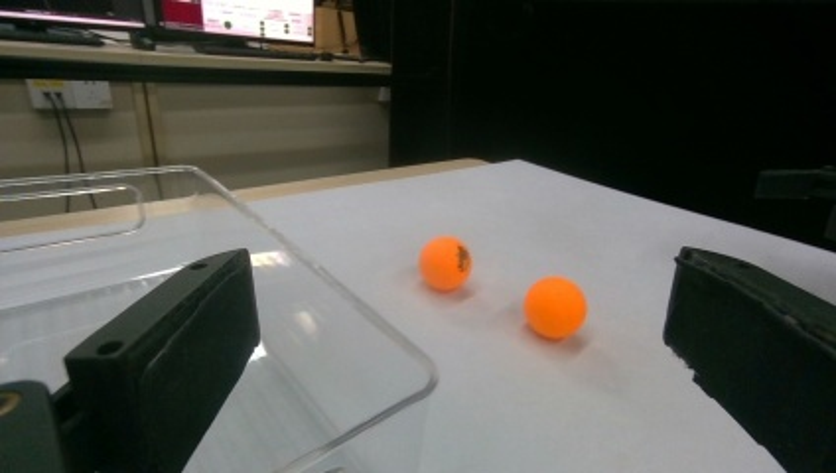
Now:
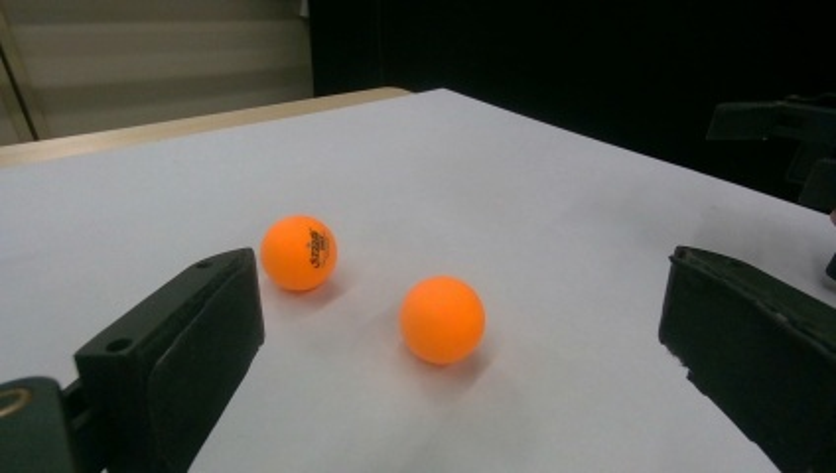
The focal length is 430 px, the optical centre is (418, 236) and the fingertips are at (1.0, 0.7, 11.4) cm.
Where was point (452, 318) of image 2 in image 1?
[564, 304]
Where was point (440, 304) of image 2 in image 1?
[557, 292]
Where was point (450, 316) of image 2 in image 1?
[563, 302]
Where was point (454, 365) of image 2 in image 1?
[565, 340]
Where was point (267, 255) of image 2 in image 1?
[424, 263]
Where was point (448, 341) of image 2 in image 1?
[562, 321]
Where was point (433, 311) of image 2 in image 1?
[553, 296]
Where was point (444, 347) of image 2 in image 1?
[558, 325]
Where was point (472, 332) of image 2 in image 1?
[580, 312]
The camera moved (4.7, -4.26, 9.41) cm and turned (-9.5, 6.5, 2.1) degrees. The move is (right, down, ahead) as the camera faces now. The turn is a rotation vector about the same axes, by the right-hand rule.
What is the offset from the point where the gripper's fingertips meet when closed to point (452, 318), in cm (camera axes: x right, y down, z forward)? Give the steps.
Same point in image 1: (564, 304)
Lens distortion: small
With the camera's turn undone = (564, 304) rotated by (9.5, -6.5, -2.1) degrees = (511, 227)
Parallax in y = 227 - 318 = -91 px
Pixels from centre = 227 - 236 = -9 px
Depth = (focal length · move down - pixels from centre · move ahead) / parallax = (430 · (-4.26) - (-9) · 9.41) / (-91) = (-1831.8 - (-84.69)) / (-91) = -1747.11 / (-91) = 19.2 cm
Right of the camera = (x - centre x) · depth / focal length = (452 - 418) · 19.2 / 430 = 1.5 cm
Down from the camera = (y - centre y) · depth / focal length = (318 - 236) · 19.2 / 430 = 3.7 cm
From the fingertips = (right, down, depth) - fingertips = (1.5, 3.7, 19.2) - (1.0, 0.7, 11.4) = (0.5, 3.0, 7.8) cm
Is that point where the fingertips would close? no
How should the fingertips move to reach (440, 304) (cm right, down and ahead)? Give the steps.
Same point in image 1: (557, 292)
Lens distortion: small
With the camera's turn undone = (557, 292) rotated by (9.5, -6.5, -2.1) degrees = (505, 216)
Parallax in y = 216 - 304 = -88 px
Pixels from centre = 216 - 236 = -20 px
Depth = (focal length · move down - pixels from centre · move ahead) / parallax = (430 · (-4.26) - (-20) · 9.41) / (-88) = (-1831.8 - (-188.2)) / (-88) = -1643.6 / (-88) = 18.7 cm
Right of the camera = (x - centre x) · depth / focal length = (440 - 418) · 18.7 / 430 = 1.0 cm
Down from the camera = (y - centre y) · depth / focal length = (304 - 236) · 18.7 / 430 = 3.0 cm
From the fingertips = (right, down, depth) - fingertips = (1.0, 3.0, 18.7) - (1.0, 0.7, 11.4) = (0.0, 2.3, 7.3) cm
Is that point where the fingertips would close? no
